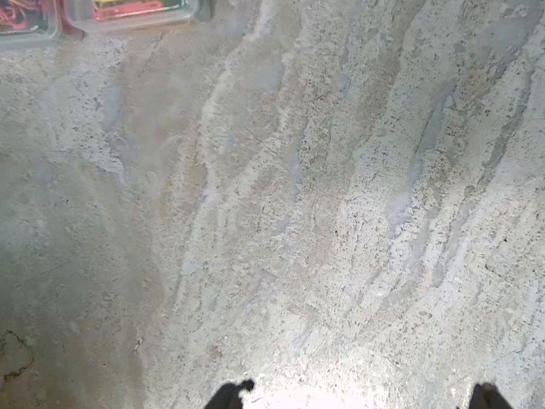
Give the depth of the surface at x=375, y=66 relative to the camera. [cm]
~16.7 centimetres.
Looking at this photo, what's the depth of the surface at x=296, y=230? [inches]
~7.3 inches.
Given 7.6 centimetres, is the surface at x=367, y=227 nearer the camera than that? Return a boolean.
False
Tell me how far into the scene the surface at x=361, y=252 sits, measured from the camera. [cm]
~17.8 centimetres.
